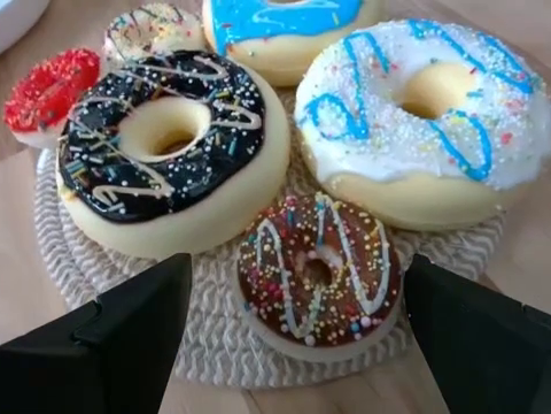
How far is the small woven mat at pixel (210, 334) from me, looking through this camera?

11.3 cm

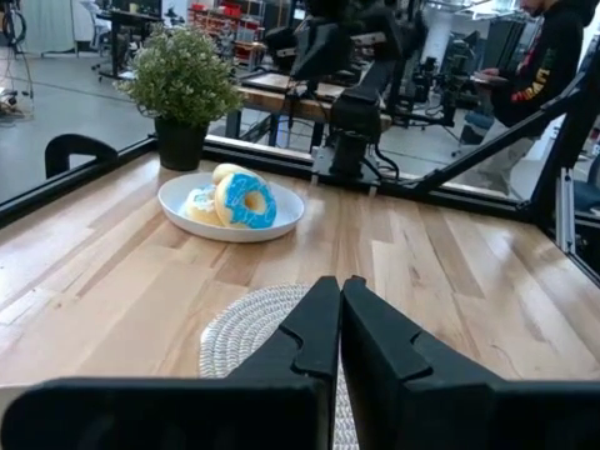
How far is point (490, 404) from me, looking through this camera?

3.6 cm

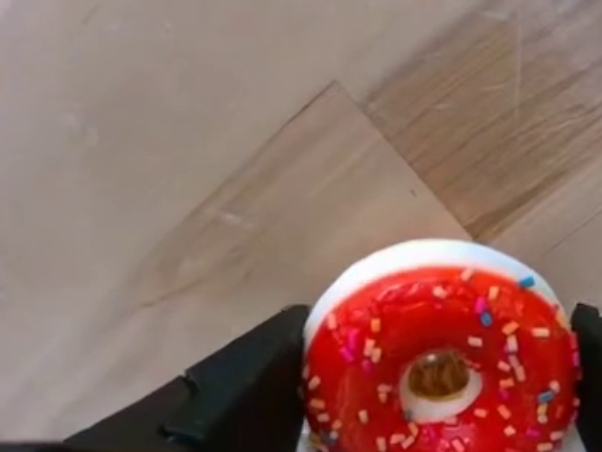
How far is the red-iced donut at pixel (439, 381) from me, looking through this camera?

8.9 cm

